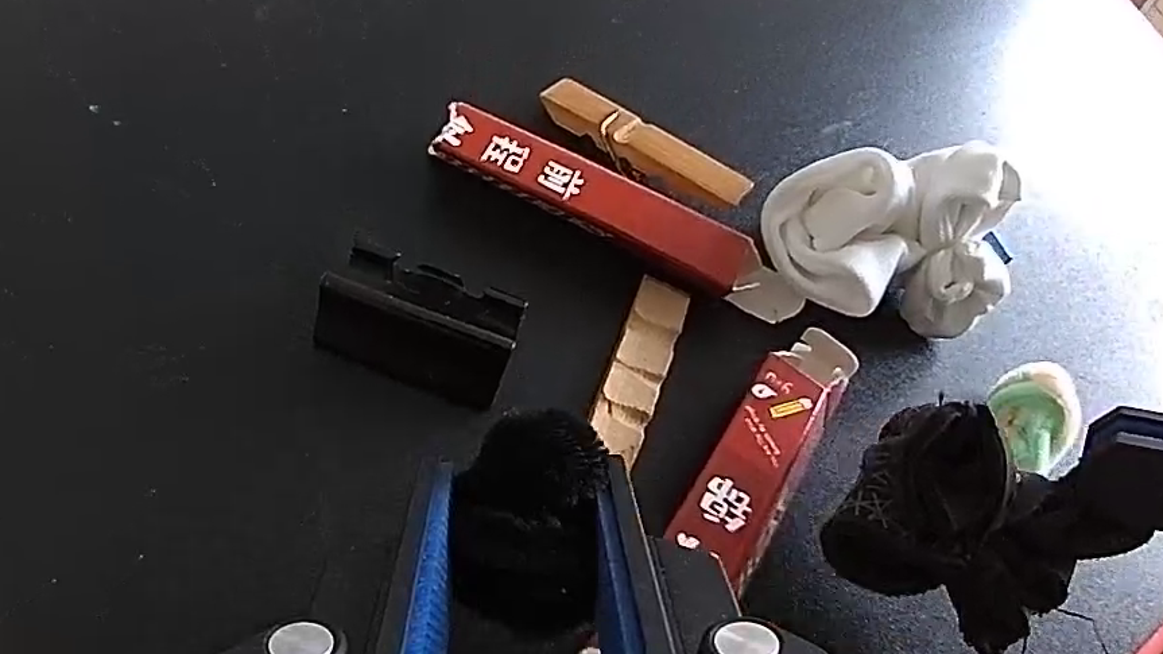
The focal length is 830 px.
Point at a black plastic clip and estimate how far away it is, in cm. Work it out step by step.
Pixel: (417, 320)
Edge pixels: (319, 286), (508, 360)
Span in pixels = √((508 - 319)² + (360 - 286)²) = 203 px
Actual span ≈ 4.0 cm
Depth = focal length × actual span / span in pixels = 830 × 4.0 / 203 = 16.4 cm
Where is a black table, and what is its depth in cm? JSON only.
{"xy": [41, 74], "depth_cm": 19.4}
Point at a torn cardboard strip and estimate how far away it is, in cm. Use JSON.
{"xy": [639, 368], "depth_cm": 17.7}
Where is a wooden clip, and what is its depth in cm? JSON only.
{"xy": [644, 144], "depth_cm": 20.4}
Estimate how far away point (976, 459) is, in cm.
13.0
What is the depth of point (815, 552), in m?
0.165
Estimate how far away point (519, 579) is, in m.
0.110
